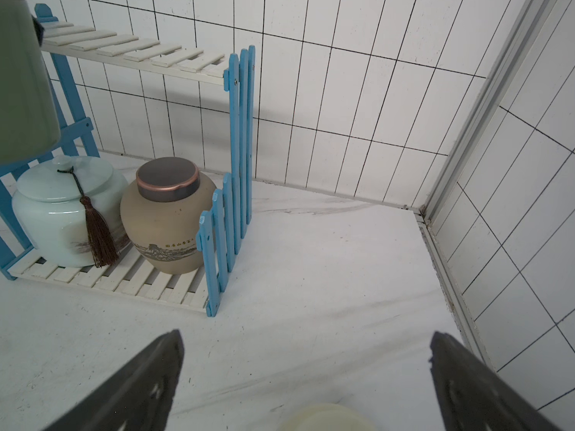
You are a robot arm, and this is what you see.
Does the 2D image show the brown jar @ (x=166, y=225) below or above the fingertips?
above
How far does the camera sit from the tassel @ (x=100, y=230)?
~33.3 centimeters
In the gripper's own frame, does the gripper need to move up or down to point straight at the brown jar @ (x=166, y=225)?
down
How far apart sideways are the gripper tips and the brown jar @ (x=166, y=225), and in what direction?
left 17.0 centimeters
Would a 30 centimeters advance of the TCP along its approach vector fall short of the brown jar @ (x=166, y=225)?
no
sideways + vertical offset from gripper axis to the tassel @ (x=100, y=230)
left 26.8 centimeters, down 9.2 centimeters
